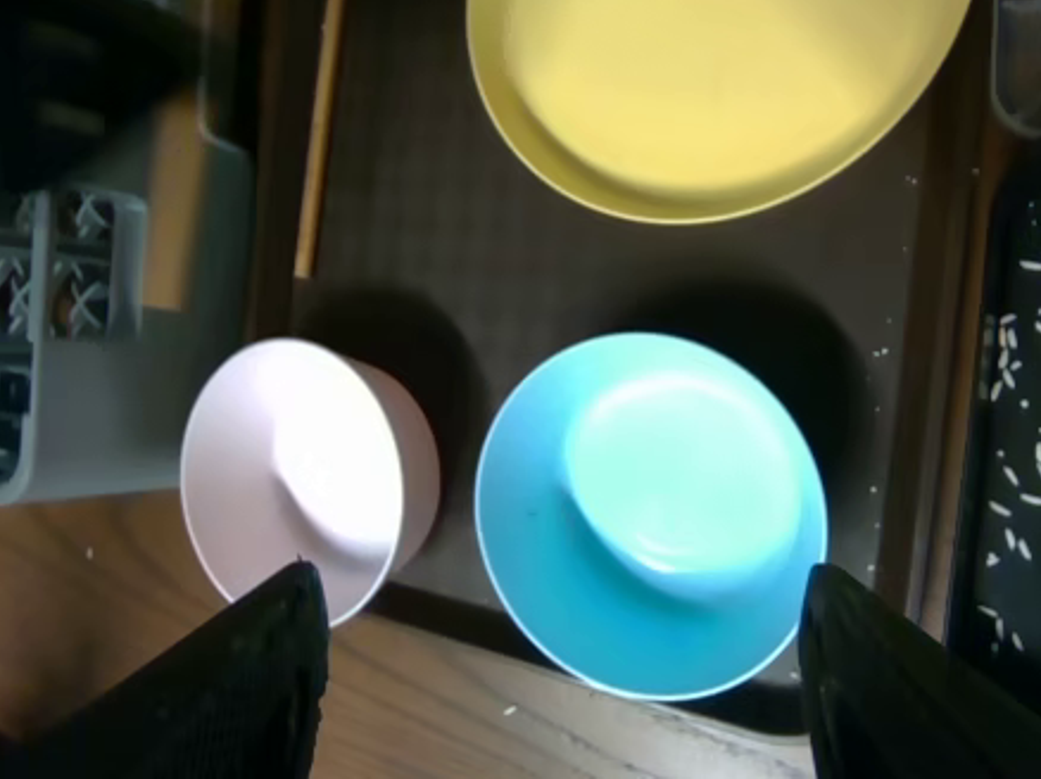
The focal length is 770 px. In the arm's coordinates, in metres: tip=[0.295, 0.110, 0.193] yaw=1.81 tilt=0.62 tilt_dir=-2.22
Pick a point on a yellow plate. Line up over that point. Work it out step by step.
Yellow plate: at (707, 55)
Going straight down, the gripper lands at: (780, 468)
Error right in the image ~ -0.027 m
Error up in the image ~ 0.152 m
Image right, in the arm's axes = (cos(yaw), sin(yaw)) = (cos(1.81), sin(1.81)) = (-0.237, 0.972)
Image up, in the arm's axes = (-sin(yaw), cos(yaw)) = (-0.972, -0.237)
Move = error right * image right + error up * image up = -0.027 * (-0.237, 0.972) + 0.152 * (-0.972, -0.237) = (-0.141, -0.062) m
New position = tip + move = (0.295, 0.110) + (-0.141, -0.062) = (0.154, 0.048) m
Length of the move = sqrt((-0.141)**2 + (-0.062)**2) = 0.154 m
Lined up to begin with (within 0.02 m)? 0.154 >= 0.02, so no
